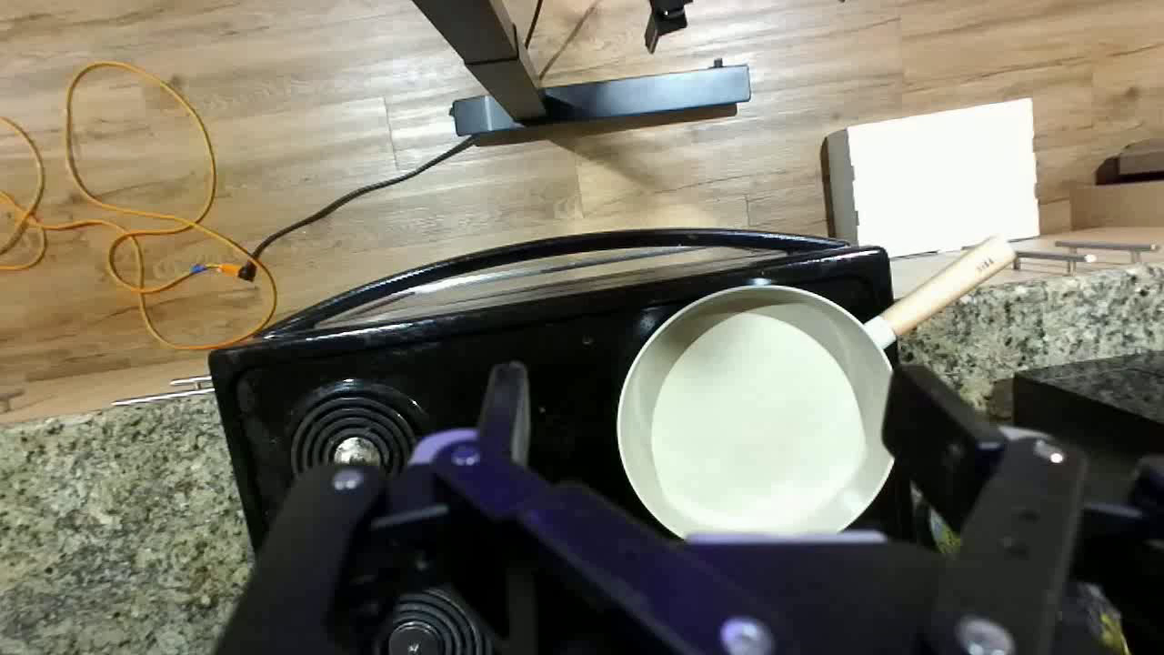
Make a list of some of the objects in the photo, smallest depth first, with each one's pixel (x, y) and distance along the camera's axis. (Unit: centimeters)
1. white frying pan: [749, 409]; 72.4 cm
2. black electric stove: [366, 372]; 74.0 cm
3. black metal stand: [516, 108]; 134.1 cm
4. white foam block: [953, 179]; 143.4 cm
5. brown cardboard box: [1134, 204]; 143.4 cm

